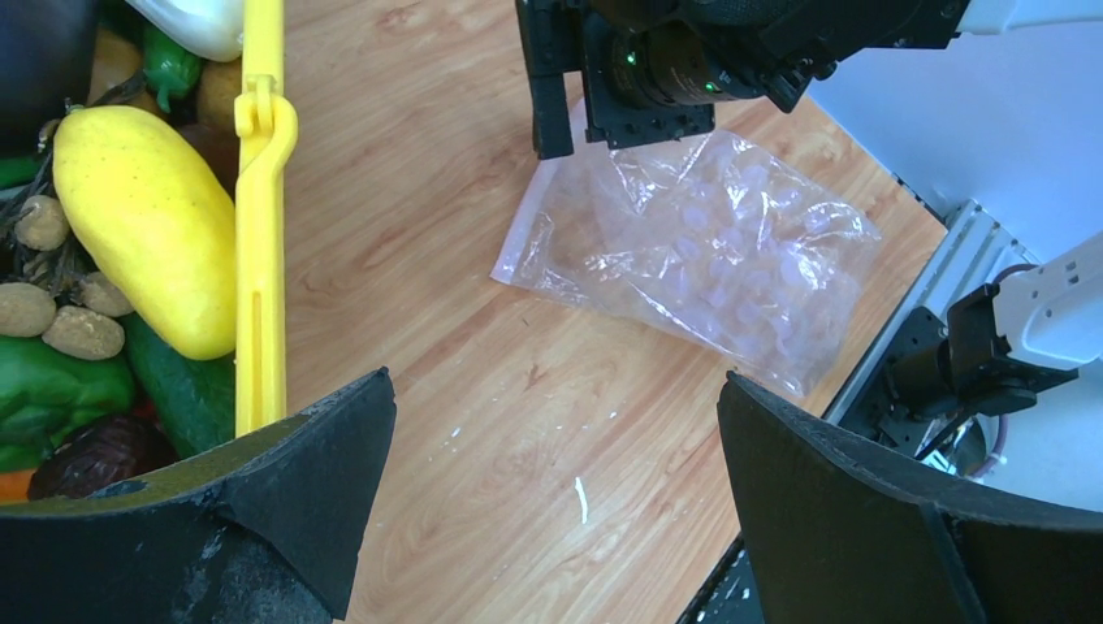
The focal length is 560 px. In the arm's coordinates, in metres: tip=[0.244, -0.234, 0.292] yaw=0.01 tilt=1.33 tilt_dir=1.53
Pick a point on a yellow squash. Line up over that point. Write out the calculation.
Yellow squash: at (147, 204)
Spot straight below the gripper: (459, 503)
Offset right in the picture ≈ -0.154 m
Offset up in the picture ≈ 0.090 m
Picture right, in the arm's axes = (cos(yaw), sin(yaw)) = (cos(0.01), sin(0.01)) = (1.000, 0.010)
Picture up, in the arm's axes = (-sin(yaw), cos(yaw)) = (-0.010, 1.000)
Move = offset right × picture right + offset up × picture up = -0.154 × (1.000, 0.010) + 0.090 × (-0.010, 1.000) = (-0.155, 0.088) m
Target = tip + move = (0.244, -0.234) + (-0.155, 0.088) = (0.089, -0.146) m
Length of the move = √((-0.155)² + 0.088²) = 0.178 m
Lined up to begin with (within 0.02 m)? 0.178 ≥ 0.02, so no
